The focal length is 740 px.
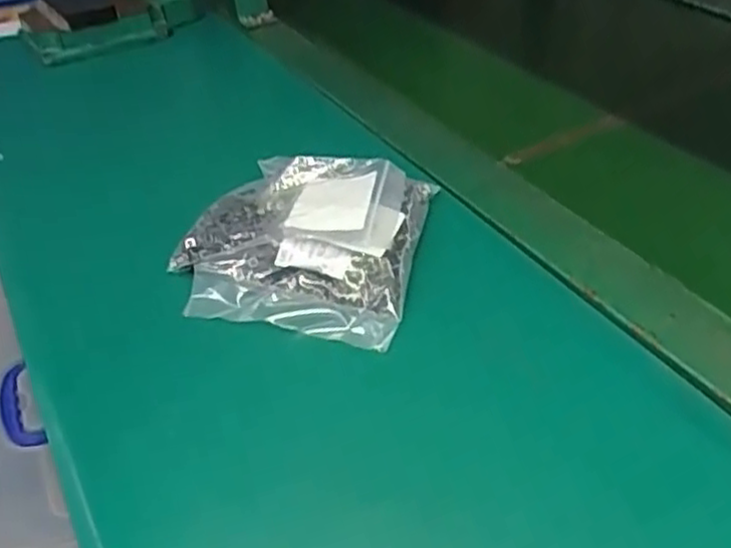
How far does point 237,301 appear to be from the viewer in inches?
17.76

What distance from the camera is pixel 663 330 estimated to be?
416 millimetres

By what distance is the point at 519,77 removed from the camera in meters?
1.113

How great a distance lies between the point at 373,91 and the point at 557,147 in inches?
21.52

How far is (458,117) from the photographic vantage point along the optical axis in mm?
1159

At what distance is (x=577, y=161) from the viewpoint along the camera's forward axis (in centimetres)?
60.3

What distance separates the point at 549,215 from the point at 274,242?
0.617 feet

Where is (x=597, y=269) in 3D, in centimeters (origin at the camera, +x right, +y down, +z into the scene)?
(14.4, -0.3, 45.6)

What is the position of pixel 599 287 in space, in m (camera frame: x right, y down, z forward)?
(0.144, 0.008, 0.450)

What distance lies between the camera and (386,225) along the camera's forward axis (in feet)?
1.531

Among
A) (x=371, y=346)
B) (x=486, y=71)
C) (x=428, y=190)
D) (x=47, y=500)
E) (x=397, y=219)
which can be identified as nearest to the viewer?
(x=371, y=346)

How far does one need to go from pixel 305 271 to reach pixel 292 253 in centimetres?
1.4

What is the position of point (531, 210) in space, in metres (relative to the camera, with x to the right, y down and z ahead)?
(0.118, -0.045, 0.523)

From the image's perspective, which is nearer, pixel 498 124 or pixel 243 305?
pixel 243 305

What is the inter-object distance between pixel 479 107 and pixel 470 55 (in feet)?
0.366

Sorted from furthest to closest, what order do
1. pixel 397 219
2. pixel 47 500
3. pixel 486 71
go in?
pixel 486 71 → pixel 47 500 → pixel 397 219

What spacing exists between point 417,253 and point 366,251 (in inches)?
1.69

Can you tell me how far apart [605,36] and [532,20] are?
0.151m

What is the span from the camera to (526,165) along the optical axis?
1.940 feet

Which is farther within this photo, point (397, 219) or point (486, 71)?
point (486, 71)

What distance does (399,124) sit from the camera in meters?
1.165

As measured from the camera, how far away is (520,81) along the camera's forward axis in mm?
1119

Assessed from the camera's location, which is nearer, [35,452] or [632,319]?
[632,319]
